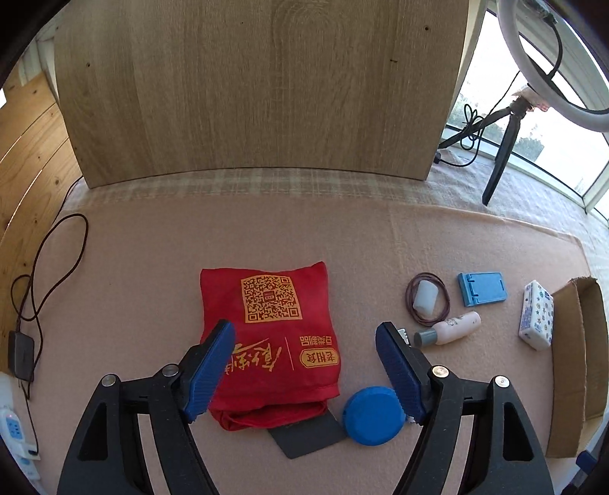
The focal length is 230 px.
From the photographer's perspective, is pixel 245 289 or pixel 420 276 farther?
pixel 420 276

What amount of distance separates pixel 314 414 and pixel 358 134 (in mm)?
279

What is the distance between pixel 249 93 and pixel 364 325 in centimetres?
25.9

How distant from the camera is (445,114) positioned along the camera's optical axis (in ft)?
0.67

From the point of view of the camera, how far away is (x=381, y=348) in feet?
0.32

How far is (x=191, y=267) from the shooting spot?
206mm

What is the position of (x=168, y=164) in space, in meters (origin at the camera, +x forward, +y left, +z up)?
(0.260, 0.187, 0.129)

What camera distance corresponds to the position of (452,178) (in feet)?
0.97

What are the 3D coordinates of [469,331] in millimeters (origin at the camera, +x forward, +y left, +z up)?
(169, -150, -66)

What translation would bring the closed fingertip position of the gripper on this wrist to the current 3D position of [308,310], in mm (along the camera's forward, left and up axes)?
(21, -2, 1)

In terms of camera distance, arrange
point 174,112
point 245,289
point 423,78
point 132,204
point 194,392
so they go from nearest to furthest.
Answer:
point 194,392 → point 245,289 → point 423,78 → point 174,112 → point 132,204

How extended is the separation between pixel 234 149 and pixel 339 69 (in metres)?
0.15

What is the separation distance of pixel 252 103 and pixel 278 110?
0.097ft

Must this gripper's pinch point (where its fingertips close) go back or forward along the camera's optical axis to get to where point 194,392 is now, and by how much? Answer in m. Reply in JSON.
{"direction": "back", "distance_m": 0.068}

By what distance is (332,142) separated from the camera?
251 mm

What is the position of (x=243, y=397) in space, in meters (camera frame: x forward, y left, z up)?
(0.121, 0.038, -0.083)

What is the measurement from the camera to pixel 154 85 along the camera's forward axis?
171mm

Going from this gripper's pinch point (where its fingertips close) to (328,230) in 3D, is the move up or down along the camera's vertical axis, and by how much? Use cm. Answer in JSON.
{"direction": "up", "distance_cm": 6.4}

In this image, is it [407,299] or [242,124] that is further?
[242,124]

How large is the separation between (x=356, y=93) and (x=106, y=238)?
344 mm

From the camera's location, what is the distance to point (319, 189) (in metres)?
0.26

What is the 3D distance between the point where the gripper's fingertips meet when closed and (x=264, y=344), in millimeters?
29

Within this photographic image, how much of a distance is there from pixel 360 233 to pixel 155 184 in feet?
0.91

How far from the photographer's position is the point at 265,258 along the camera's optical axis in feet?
0.70

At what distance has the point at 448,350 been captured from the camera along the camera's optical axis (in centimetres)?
17.6

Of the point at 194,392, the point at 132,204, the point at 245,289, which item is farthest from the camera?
the point at 132,204

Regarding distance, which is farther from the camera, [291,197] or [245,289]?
[291,197]
